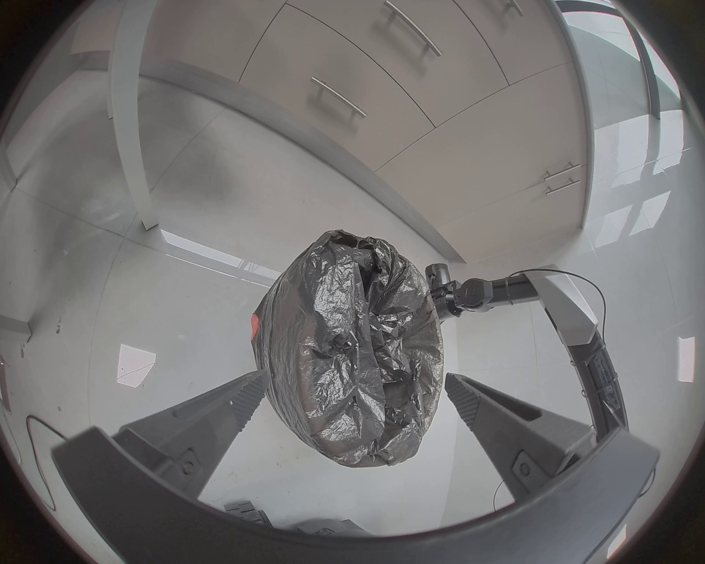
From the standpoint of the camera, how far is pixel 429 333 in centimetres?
27.7

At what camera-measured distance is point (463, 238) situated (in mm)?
822

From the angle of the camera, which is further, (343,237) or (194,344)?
(194,344)

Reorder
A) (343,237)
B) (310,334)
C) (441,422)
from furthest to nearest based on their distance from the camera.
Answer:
(441,422)
(343,237)
(310,334)

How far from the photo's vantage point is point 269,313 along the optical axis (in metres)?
0.166

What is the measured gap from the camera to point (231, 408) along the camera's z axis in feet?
0.200

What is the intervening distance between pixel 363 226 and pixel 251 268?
1.303 feet

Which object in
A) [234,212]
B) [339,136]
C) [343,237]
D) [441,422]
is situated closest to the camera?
[343,237]

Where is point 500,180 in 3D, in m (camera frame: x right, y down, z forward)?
(0.496, -0.342, 0.491)

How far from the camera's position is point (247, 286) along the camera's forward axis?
34.2 centimetres

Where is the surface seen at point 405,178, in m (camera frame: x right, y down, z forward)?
(0.176, -0.344, 0.571)

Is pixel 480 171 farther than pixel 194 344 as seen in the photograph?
Yes

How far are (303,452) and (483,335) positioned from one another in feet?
3.072

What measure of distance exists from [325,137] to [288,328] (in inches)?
23.37

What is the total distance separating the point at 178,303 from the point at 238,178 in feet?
0.998

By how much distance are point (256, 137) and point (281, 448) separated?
75.9 centimetres

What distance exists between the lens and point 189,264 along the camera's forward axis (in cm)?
27.7

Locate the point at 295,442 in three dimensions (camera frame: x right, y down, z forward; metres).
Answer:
(-0.117, 0.332, 0.316)

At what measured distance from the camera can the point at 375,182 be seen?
0.652 meters

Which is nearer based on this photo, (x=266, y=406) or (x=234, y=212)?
(x=266, y=406)

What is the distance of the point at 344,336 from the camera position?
146 millimetres

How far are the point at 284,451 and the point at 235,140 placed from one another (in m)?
0.731

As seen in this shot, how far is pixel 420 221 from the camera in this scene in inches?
32.49
